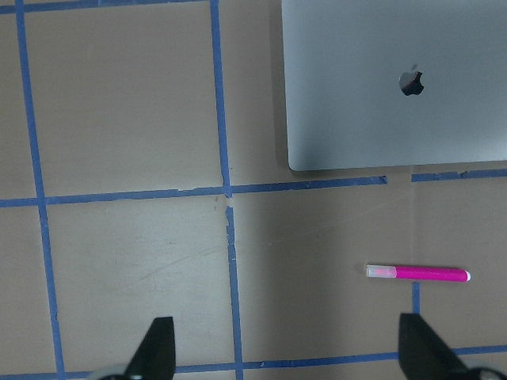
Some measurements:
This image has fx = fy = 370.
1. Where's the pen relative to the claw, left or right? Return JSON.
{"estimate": "right"}
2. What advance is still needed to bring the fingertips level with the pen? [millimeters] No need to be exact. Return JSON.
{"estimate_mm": 305}
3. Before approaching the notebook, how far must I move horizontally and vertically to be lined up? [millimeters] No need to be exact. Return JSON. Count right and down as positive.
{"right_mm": 142, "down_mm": -133}
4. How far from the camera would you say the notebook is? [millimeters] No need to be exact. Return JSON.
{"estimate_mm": 452}
